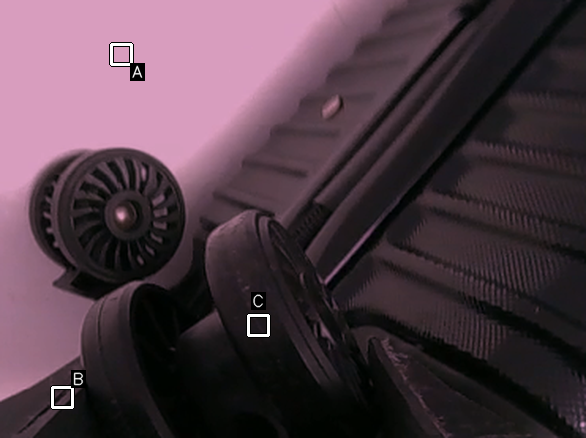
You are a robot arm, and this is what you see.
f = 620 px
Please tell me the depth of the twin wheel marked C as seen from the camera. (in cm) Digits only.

10.4

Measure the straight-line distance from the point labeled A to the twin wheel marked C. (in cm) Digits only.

19.1

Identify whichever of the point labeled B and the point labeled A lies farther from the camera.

point labeled A

